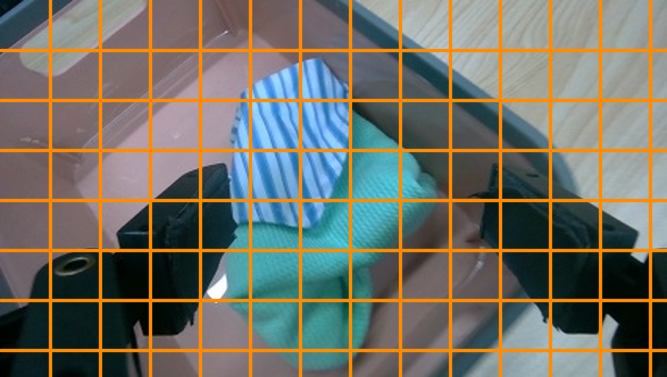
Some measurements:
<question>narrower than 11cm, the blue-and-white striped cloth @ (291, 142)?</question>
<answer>yes</answer>
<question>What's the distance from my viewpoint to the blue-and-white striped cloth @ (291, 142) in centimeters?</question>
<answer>The blue-and-white striped cloth @ (291, 142) sits about 16.7cm away.</answer>
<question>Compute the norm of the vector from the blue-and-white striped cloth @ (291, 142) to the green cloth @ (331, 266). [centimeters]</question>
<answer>Approximately 6.2cm.</answer>
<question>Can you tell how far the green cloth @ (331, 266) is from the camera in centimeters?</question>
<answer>Roughly 15.2cm.</answer>
